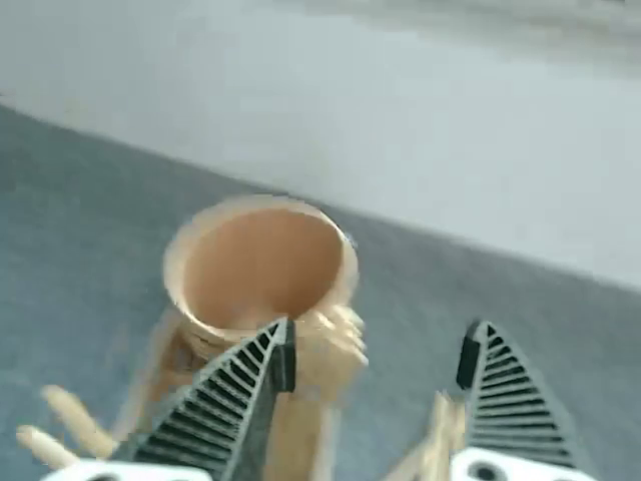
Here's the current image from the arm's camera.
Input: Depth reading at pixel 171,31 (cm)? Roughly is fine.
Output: 44 centimetres.
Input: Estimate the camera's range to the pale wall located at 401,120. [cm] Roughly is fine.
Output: 41 centimetres.
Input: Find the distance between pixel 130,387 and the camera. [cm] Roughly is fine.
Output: 33 centimetres.
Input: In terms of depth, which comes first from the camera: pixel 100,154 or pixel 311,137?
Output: Pixel 311,137.
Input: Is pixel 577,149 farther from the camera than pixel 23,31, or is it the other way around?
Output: Pixel 23,31.
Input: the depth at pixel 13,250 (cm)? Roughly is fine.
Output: 42 centimetres.
